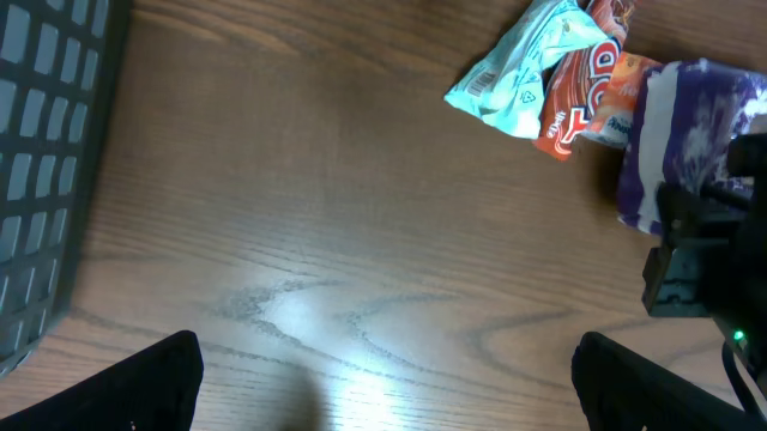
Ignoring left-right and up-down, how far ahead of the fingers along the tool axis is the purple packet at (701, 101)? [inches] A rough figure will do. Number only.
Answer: 9
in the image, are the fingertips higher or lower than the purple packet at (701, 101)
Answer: lower
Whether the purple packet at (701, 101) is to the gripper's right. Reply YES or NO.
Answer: YES
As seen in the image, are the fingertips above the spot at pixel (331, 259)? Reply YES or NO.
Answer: NO
